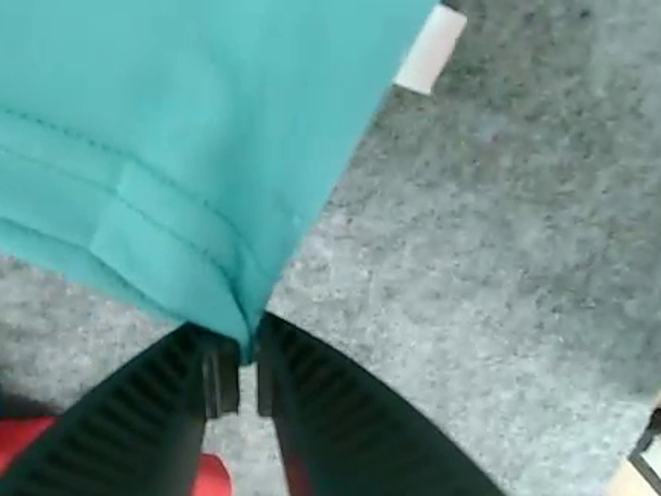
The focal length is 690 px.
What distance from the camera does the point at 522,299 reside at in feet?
0.622

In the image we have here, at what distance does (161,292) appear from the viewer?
135mm

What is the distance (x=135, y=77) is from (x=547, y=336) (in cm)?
13.6

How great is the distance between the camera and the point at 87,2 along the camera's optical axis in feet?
0.366

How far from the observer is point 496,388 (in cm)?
20.4

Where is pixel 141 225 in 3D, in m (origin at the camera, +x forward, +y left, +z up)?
(0.133, 0.037, 0.004)

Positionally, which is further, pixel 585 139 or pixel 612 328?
pixel 612 328

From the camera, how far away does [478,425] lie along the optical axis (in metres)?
0.211

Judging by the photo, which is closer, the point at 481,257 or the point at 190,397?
the point at 190,397

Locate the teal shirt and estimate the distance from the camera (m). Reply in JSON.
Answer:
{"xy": [103, 55], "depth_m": 0.117}

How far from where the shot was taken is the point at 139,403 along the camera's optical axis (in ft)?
0.338

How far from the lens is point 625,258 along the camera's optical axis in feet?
0.631

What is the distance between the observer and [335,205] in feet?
0.514

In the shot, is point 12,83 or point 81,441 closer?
point 81,441

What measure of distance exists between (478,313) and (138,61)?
0.112m

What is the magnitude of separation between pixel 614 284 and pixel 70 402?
146 mm

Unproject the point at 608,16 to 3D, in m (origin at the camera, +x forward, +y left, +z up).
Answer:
(0.151, -0.060, 0.050)

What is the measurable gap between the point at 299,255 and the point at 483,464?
10.3 centimetres
